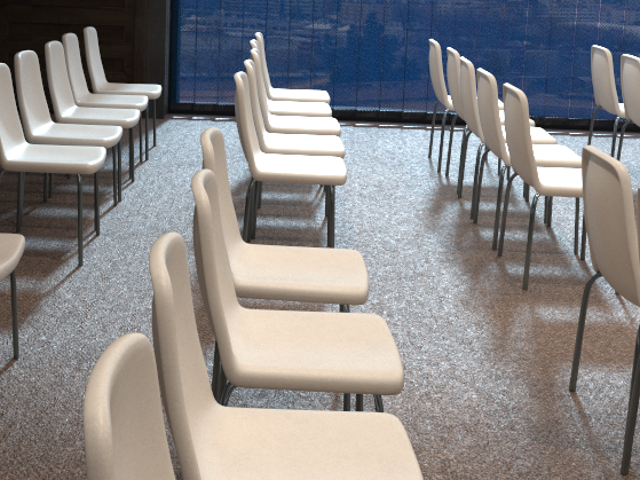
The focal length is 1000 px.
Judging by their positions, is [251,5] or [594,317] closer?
[594,317]

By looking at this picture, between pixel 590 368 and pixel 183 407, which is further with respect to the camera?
pixel 590 368

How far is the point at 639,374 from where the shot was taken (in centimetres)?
305

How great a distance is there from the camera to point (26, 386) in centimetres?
343

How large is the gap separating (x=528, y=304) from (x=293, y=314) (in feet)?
6.31

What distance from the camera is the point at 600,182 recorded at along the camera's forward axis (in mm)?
3180

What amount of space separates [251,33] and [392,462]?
690cm

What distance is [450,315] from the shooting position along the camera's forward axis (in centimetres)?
435

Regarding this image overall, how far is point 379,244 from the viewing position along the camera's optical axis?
17.4 ft

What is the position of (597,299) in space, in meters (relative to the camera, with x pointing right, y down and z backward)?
(1.22, 0.25, -4.66)

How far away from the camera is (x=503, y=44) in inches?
343

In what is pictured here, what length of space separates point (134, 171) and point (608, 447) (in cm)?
406

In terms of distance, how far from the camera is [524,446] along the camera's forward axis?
10.8ft

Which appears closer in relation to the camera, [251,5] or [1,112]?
[1,112]

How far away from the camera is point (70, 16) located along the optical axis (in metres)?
8.35

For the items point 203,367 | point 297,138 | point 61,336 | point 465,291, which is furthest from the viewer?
point 297,138

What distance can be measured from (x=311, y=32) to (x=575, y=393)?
5.59 m

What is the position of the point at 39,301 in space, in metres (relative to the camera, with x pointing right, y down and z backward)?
(-1.17, 0.26, -4.19)

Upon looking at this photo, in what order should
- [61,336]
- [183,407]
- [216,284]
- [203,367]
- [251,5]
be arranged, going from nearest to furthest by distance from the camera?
[183,407] → [203,367] → [216,284] → [61,336] → [251,5]

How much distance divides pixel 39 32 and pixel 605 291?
18.2ft

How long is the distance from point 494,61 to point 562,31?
634 millimetres

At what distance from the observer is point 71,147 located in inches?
195

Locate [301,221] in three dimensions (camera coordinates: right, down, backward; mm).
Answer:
(-104, -105, -5631)
